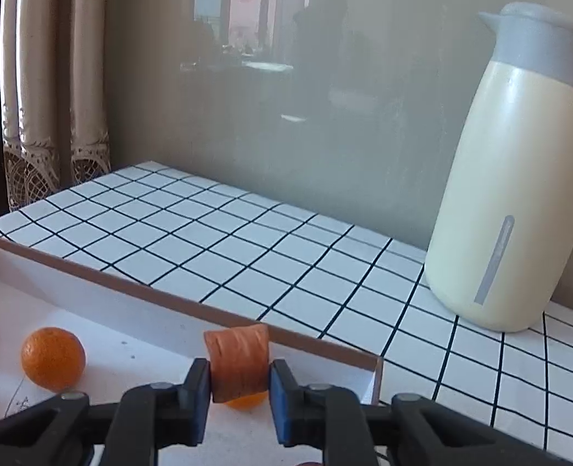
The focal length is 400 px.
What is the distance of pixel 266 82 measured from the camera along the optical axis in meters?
0.49

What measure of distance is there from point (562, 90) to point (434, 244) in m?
0.18

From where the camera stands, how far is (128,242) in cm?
37.9

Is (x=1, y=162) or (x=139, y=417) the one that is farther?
(x=1, y=162)

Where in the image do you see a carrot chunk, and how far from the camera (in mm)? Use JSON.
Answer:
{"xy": [238, 363], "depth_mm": 133}

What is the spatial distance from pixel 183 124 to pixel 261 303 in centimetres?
35.9

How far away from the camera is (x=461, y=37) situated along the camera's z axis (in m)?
0.37

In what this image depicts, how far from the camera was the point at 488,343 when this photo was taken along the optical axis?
0.31 m

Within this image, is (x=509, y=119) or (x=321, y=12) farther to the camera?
(x=321, y=12)

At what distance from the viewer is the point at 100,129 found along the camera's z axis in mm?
588

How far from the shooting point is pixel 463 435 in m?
0.07

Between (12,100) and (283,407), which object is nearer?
(283,407)

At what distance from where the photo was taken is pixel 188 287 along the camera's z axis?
32.8cm

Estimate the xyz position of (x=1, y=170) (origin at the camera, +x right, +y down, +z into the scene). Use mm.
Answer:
(-524, -131, 624)

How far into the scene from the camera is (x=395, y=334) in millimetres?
306

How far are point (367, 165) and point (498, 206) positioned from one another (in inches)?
7.95

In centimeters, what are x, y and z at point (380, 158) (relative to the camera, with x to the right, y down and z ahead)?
(10.9, -8.6, 45.9)

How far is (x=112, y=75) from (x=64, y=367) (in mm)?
558
